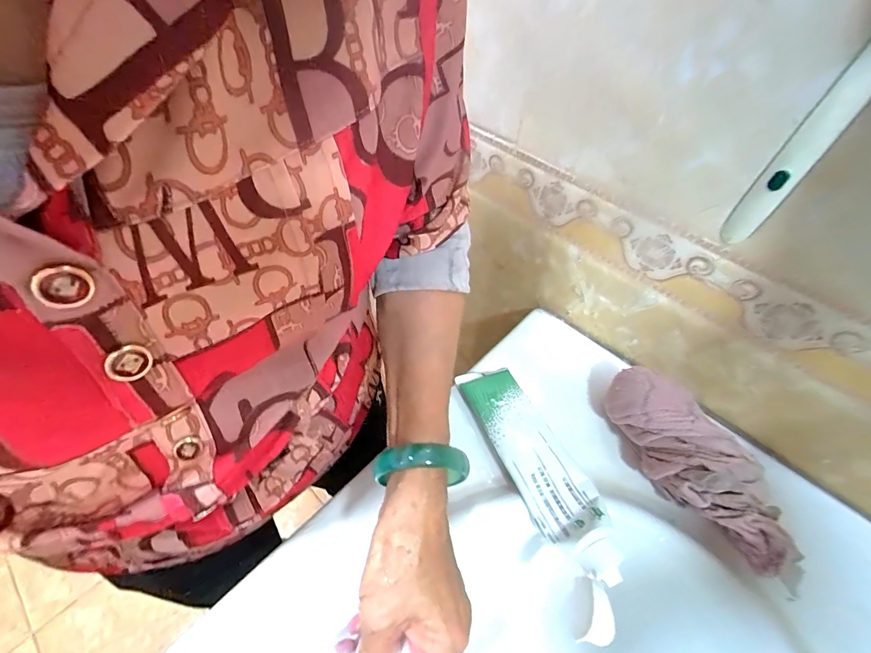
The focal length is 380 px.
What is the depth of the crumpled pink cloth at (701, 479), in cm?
29.4
